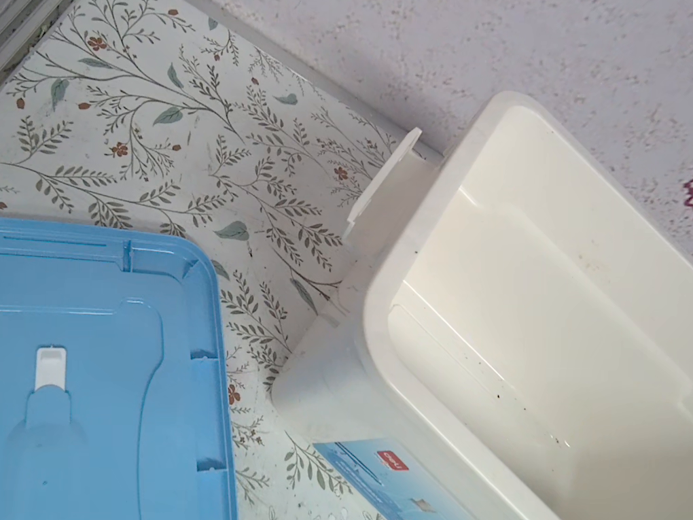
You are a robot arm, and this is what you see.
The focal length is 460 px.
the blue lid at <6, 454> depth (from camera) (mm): 230
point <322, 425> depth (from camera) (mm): 305
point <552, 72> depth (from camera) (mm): 537
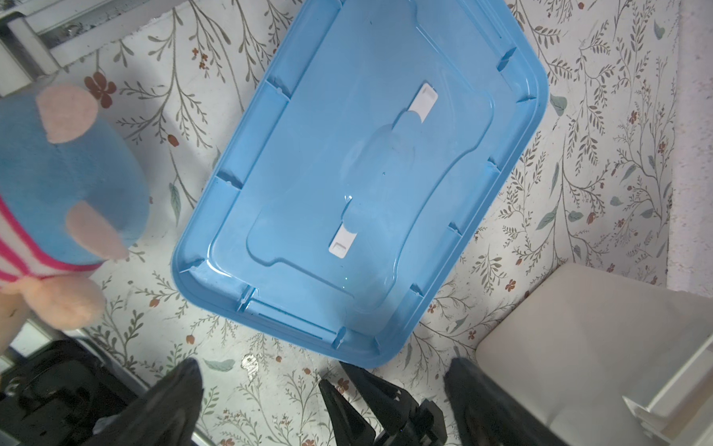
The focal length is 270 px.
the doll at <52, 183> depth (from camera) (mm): 105
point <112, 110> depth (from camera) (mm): 160
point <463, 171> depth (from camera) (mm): 286
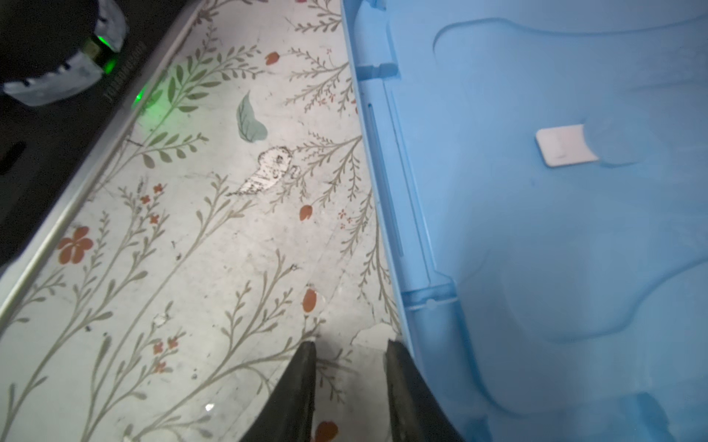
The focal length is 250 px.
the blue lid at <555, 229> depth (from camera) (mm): 110
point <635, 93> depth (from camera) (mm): 130
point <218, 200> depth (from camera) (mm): 114
